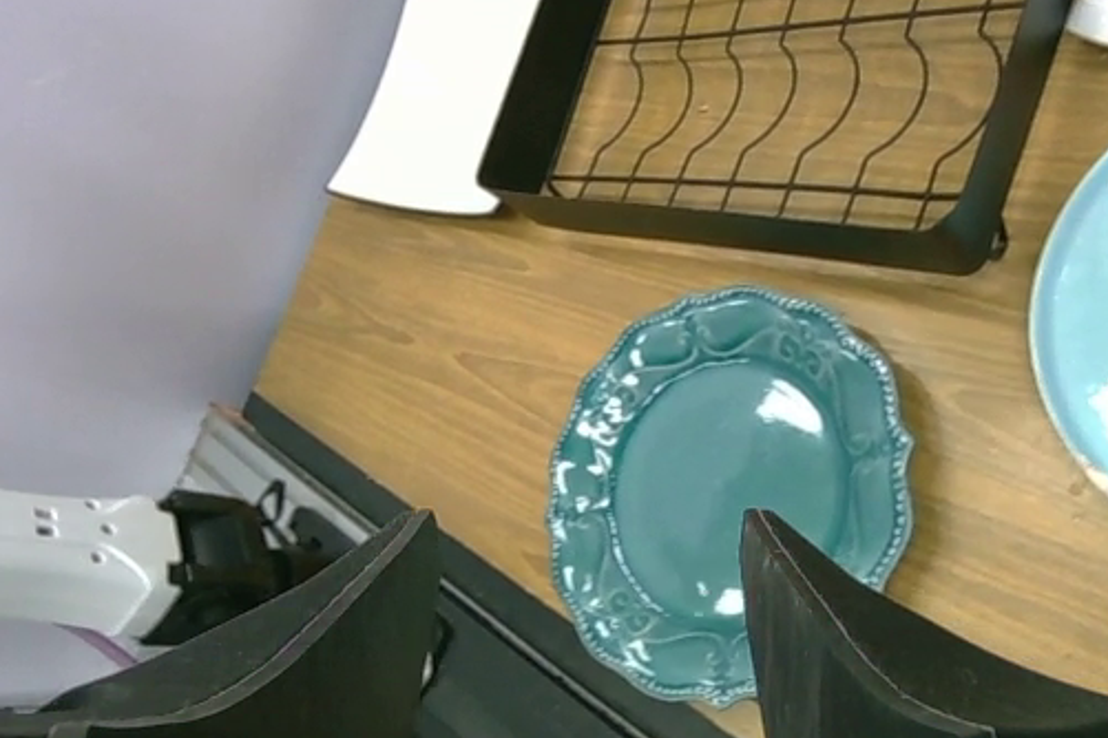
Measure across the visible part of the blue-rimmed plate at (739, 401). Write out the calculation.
Actual size: about 20.1 cm
Opposite edges: (571, 612), (877, 354)
Size in the image = sqrt((877 - 571)^2 + (612 - 354)^2) = 400 px
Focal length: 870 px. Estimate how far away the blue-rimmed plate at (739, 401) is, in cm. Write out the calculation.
Distance from the camera = focal length * actual size / size in the image = 870 * 20.1 / 400 = 43.7 cm
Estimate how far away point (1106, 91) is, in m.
0.369
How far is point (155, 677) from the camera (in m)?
0.081
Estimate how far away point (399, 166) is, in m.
0.654
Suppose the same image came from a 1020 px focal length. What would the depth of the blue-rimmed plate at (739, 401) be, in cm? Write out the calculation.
Distance from the camera = focal length * actual size / size in the image = 1020 * 20.1 / 400 = 51.3 cm
